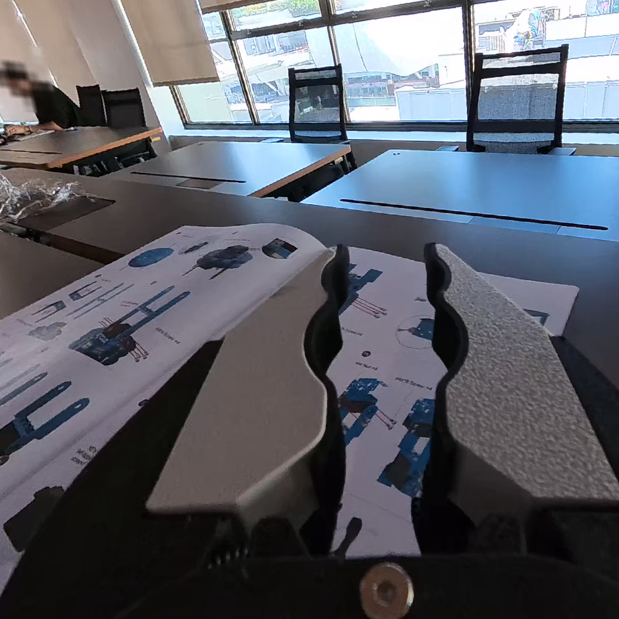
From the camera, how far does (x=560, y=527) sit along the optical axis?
5.6 cm

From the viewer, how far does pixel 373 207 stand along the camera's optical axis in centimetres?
150.1

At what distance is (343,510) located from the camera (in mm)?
187

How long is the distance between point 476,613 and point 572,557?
1.6 cm

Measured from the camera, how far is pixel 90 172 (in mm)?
3070

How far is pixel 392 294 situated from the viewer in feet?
1.002

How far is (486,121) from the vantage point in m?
1.999

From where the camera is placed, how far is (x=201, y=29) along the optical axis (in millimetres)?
4369

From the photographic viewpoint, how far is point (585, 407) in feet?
0.232

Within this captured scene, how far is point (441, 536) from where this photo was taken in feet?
0.540

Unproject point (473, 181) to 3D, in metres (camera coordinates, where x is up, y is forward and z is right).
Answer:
(0.462, 1.482, 0.598)

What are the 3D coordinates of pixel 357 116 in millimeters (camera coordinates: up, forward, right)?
(1768, 3914, 469)

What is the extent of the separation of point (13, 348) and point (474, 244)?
1.152ft

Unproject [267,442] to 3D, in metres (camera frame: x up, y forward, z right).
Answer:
(-0.021, 0.076, -0.006)
